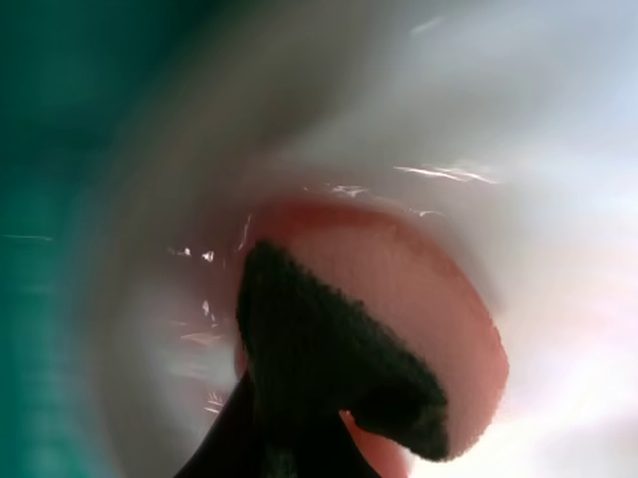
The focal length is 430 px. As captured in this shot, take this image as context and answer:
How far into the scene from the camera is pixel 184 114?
7.1 cm

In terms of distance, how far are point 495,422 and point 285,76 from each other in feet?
0.31

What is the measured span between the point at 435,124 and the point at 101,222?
0.07 m

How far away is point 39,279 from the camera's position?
0.290ft

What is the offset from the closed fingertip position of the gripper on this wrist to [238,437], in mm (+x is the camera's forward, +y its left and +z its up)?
(-31, 2, 4)

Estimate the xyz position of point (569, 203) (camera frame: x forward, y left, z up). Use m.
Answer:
(0.080, -0.044, 0.006)

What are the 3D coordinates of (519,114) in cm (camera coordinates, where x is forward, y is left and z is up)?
(7.1, -3.1, 1.9)

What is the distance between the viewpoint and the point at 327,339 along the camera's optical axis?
0.239ft

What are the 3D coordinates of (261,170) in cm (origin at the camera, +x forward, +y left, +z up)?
(7.6, 1.0, 1.2)

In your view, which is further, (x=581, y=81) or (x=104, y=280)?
(x=104, y=280)

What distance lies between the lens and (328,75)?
67 mm

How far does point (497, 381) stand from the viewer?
0.10m

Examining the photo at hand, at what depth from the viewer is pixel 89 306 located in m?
0.09

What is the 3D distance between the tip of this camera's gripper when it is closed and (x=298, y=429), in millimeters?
29

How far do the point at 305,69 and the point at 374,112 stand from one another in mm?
13

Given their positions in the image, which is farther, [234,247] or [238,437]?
[234,247]

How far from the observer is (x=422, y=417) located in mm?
85

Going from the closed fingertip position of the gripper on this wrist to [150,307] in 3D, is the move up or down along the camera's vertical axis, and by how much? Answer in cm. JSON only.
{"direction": "up", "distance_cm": 1.9}

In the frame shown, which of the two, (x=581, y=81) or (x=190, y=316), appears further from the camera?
(x=190, y=316)

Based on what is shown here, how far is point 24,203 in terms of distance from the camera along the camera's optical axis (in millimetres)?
80

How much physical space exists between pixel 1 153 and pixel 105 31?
32 mm

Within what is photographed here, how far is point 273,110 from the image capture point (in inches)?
2.77

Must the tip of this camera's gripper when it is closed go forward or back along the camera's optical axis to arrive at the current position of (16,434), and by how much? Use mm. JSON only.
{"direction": "forward", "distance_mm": 18}

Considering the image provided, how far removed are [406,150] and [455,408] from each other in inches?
2.16
